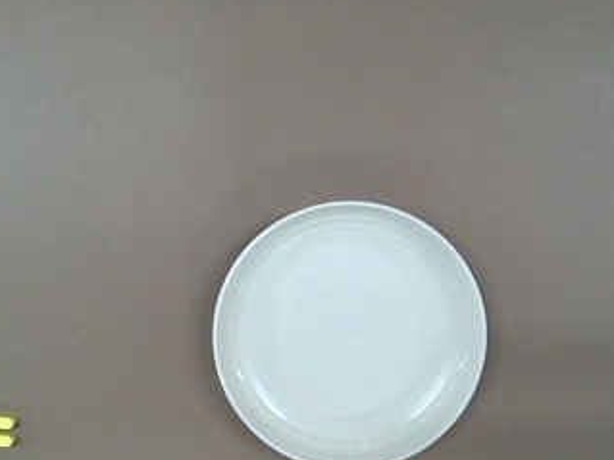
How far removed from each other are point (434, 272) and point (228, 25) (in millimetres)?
236

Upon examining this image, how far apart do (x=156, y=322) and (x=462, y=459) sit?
256 mm

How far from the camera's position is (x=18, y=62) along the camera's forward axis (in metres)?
0.55

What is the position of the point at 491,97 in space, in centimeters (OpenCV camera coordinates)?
(13.5, -9.7, 55.4)

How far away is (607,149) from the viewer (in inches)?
21.87

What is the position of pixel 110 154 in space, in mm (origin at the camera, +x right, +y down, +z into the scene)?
(-146, -55, 556)

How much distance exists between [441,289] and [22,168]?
32.6 cm

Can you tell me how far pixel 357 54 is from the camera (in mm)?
553

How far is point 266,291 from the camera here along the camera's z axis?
1.816 ft

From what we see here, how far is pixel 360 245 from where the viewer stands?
1.813 ft

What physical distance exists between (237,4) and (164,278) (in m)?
0.21

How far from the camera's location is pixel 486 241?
0.56 metres

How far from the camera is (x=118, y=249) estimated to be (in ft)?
1.83

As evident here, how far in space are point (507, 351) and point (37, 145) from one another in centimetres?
38.5

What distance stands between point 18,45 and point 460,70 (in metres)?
0.33

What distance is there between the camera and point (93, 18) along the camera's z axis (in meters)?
0.55

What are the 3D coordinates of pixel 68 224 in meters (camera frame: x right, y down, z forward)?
(-0.180, -0.004, 0.558)

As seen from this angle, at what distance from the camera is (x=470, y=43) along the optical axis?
0.55 m
